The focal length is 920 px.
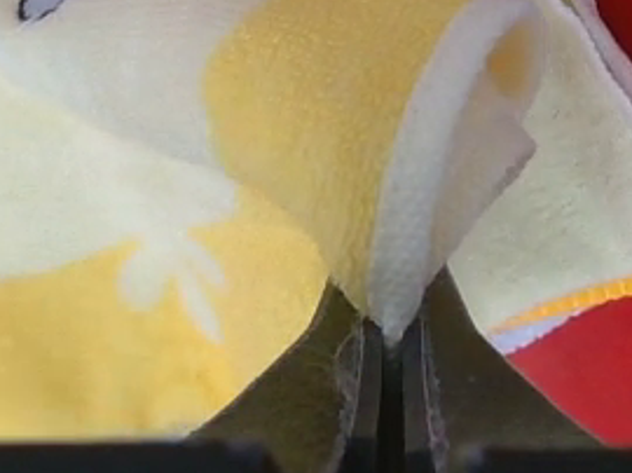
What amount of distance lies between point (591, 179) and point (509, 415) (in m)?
0.140

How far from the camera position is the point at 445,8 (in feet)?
0.387

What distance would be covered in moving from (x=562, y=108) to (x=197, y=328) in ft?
0.320

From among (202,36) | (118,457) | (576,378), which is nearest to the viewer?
(118,457)

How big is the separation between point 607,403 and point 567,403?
0.49 inches

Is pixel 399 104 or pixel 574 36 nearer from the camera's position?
pixel 399 104

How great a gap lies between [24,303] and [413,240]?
0.444 ft

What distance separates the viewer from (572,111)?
20.7 cm

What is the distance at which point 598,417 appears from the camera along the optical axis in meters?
0.275

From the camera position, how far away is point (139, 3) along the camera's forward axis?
0.513 ft

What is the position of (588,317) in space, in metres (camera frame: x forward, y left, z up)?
(0.267, -0.081, -0.024)

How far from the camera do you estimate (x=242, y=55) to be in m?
0.138

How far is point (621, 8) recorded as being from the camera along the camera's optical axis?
204mm

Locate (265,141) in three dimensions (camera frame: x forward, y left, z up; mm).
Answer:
(134, 7, 14)

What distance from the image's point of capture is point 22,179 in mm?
209

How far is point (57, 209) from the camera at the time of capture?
8.32 inches

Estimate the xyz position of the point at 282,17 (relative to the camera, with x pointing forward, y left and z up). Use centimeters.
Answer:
(13.4, 0.5, 3.2)

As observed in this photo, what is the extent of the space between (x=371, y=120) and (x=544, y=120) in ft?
0.354

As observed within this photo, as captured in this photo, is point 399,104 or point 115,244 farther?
point 115,244

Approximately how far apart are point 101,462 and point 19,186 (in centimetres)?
18.4

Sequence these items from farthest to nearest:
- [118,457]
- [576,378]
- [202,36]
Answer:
[576,378]
[202,36]
[118,457]

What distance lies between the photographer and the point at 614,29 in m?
0.215

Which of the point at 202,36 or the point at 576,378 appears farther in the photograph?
the point at 576,378
